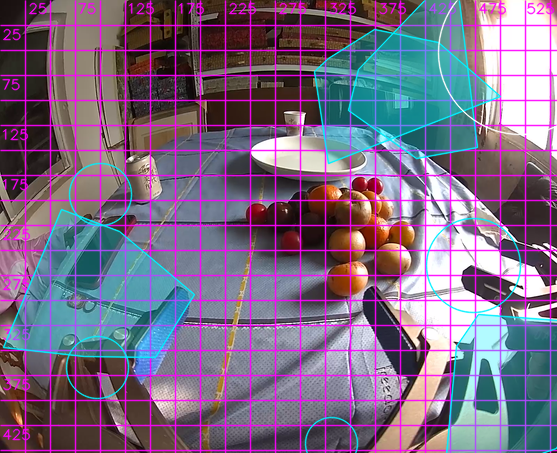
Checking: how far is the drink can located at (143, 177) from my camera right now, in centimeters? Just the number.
33.2
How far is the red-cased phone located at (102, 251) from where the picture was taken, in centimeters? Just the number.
24.7
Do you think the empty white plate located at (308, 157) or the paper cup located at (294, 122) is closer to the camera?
empty white plate
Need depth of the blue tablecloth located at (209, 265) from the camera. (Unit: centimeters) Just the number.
23.8
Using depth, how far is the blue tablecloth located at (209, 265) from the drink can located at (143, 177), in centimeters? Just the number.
23.4
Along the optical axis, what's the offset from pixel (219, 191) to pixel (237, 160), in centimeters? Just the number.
11.7
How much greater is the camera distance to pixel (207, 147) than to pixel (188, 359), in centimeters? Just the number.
46.5
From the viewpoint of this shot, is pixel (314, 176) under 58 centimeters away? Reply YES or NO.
YES
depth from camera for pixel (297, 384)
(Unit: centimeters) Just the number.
12.0
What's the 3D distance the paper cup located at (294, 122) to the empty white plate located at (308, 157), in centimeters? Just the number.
22.2
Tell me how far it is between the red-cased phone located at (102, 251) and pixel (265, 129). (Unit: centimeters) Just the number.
67.0
